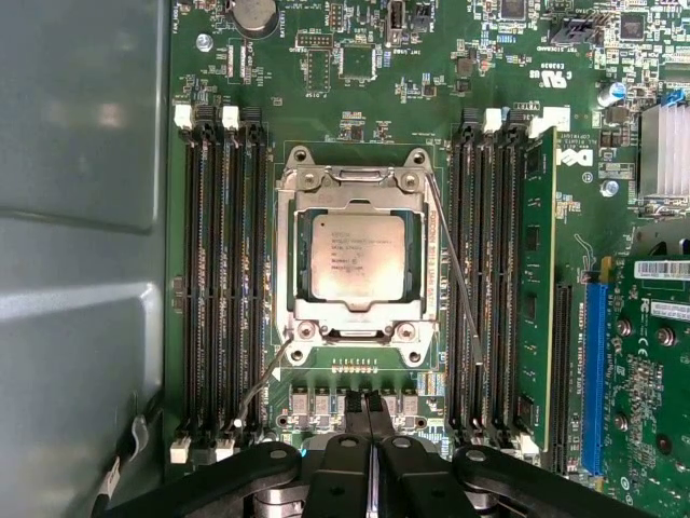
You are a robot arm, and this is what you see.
> The flat silver-grey square cpu seen at (x=358, y=256) from pixel (x=121, y=382), distance?
[A] 59mm
[B] 115mm
[B] 115mm
> Now find how far pixel (x=168, y=122) is from pixel (x=601, y=378).
[A] 454mm
[B] 238mm
[C] 124mm
[D] 65mm
[B] 238mm
> How far does the flat silver-grey square cpu seen at (x=358, y=256) lie from the point of view of this shot?
[A] 100mm
[B] 140mm
[C] 71mm
[D] 197mm
[D] 197mm
